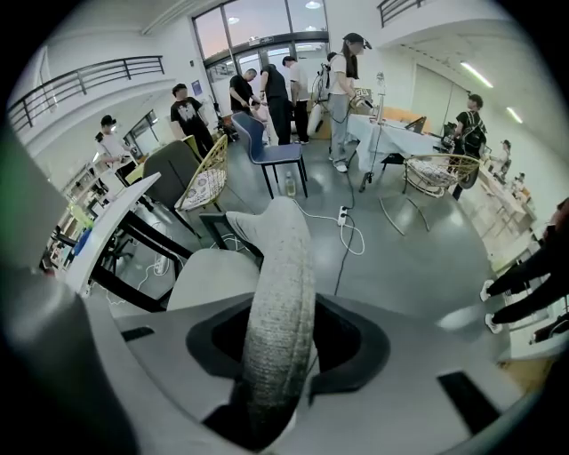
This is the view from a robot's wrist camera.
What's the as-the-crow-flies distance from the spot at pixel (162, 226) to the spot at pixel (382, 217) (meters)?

roughly 2.52 m

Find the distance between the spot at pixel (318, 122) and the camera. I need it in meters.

roughly 1.36 m

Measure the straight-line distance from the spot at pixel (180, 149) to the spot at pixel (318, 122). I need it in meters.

roughly 1.50 m

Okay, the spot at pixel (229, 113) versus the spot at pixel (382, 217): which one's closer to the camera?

the spot at pixel (382, 217)

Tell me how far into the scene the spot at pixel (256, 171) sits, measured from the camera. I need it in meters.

roughly 1.78 m

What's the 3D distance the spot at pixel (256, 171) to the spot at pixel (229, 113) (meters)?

roughly 3.41 m

